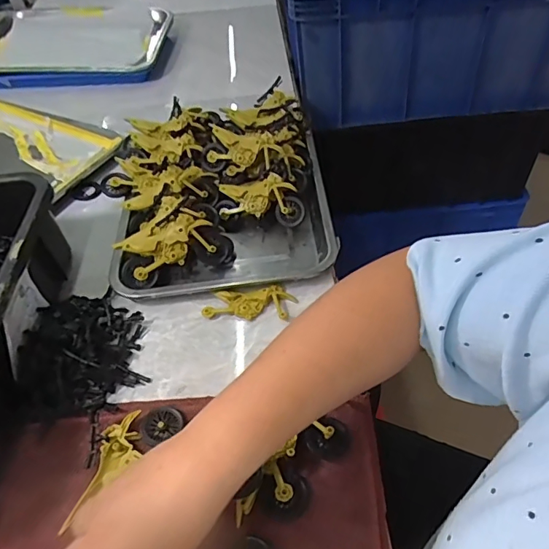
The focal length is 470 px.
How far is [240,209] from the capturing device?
619 millimetres

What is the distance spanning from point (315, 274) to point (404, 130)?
55.8 cm

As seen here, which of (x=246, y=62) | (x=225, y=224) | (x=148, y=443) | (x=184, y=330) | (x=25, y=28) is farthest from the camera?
(x=25, y=28)

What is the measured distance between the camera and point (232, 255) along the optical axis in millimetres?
598

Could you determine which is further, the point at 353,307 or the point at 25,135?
the point at 25,135

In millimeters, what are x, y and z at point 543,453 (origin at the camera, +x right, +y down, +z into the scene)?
(151, 100, 242)

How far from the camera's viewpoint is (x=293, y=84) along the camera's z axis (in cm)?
92.4

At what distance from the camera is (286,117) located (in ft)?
2.292

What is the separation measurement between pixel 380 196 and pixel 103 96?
25.15 inches

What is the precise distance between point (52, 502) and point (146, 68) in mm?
786

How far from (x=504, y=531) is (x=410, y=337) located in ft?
0.470

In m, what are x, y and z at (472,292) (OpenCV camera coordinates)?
(0.128, 0.012, 0.293)

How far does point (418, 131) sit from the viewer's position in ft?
3.151

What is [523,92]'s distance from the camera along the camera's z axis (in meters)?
0.876

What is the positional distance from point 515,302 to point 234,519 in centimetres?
26.7

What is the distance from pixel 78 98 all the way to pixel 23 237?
53.0 centimetres

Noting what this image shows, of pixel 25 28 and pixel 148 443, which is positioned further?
pixel 25 28

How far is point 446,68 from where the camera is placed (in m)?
0.849

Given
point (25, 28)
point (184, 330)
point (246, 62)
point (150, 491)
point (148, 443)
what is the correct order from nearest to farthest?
point (150, 491) → point (148, 443) → point (184, 330) → point (246, 62) → point (25, 28)

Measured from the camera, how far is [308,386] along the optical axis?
0.302 metres

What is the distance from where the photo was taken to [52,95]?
0.950 metres

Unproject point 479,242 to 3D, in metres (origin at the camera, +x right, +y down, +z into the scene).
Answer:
(0.143, -0.022, 0.318)

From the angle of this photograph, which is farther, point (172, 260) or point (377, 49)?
point (377, 49)
